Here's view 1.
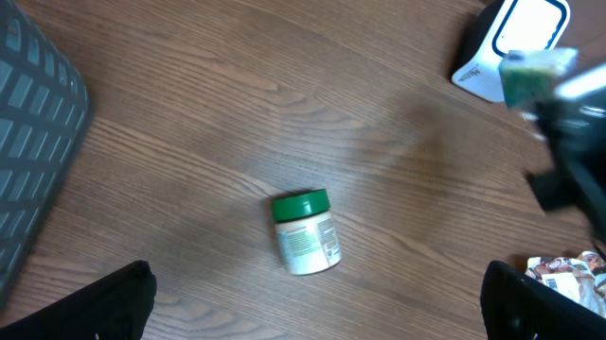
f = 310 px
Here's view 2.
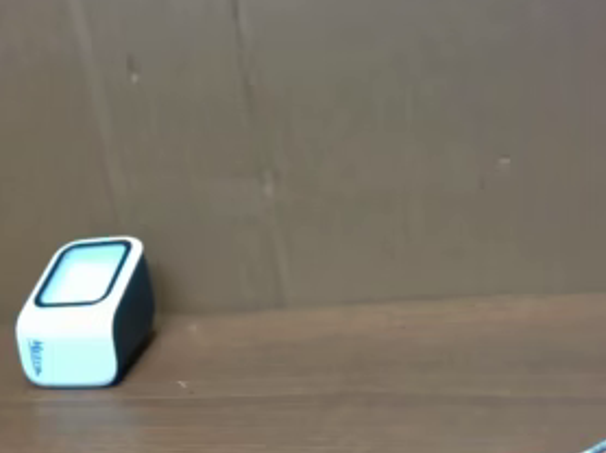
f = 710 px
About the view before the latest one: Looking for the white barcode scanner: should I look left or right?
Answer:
right
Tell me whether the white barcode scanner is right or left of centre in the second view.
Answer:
left
